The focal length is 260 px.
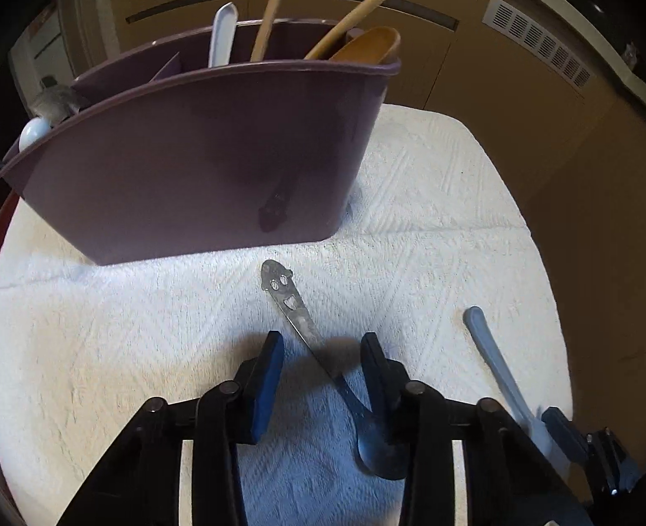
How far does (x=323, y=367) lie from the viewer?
0.119 metres

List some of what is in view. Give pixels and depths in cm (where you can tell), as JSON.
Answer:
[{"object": "white towel", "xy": [115, 323], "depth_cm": 11.2}, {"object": "purple utensil caddy", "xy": [191, 164], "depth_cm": 7.8}, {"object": "white spoon", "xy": [223, 34]}, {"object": "metal spoon", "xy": [307, 335], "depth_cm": 12.5}]

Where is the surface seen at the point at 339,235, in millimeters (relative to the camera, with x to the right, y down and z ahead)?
(10, -16, 152)

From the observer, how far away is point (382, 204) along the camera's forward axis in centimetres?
16.7

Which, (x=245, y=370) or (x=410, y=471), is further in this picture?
(x=245, y=370)

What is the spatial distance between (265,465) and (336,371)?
61 mm

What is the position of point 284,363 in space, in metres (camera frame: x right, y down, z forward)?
(-0.019, 0.049, 0.118)

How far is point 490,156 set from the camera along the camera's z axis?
518 millimetres

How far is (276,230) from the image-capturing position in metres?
0.128

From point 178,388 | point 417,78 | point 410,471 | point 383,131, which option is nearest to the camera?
point 410,471

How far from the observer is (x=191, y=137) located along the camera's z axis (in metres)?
0.067

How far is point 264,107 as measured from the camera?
2.53 inches

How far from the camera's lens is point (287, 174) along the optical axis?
0.094 metres

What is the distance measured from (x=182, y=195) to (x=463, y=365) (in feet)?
0.551

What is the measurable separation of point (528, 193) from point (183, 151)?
81.6 cm

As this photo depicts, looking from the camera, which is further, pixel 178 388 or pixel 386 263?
pixel 386 263

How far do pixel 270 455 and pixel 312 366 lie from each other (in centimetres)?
5.1

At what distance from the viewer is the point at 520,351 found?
13.2 cm
